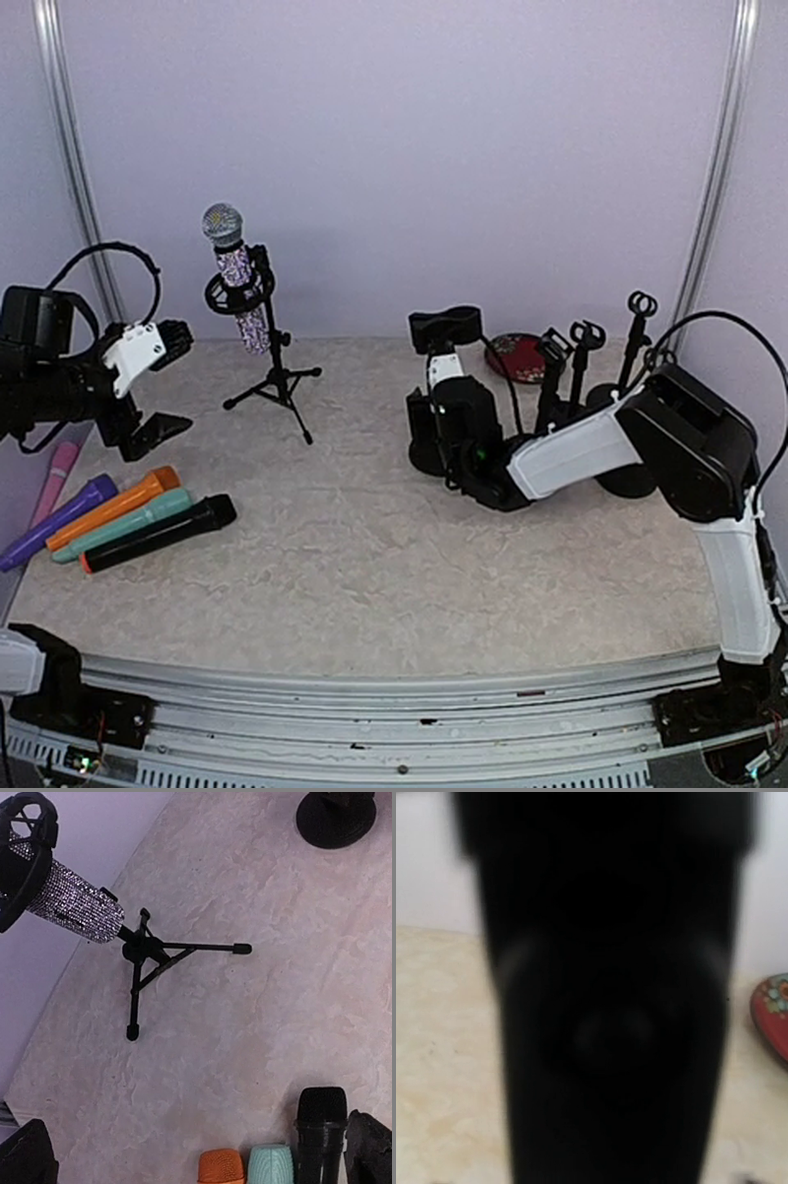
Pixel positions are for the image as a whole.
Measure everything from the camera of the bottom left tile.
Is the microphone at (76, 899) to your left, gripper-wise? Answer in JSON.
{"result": true}
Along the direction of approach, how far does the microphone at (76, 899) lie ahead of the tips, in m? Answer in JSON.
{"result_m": 0.157}
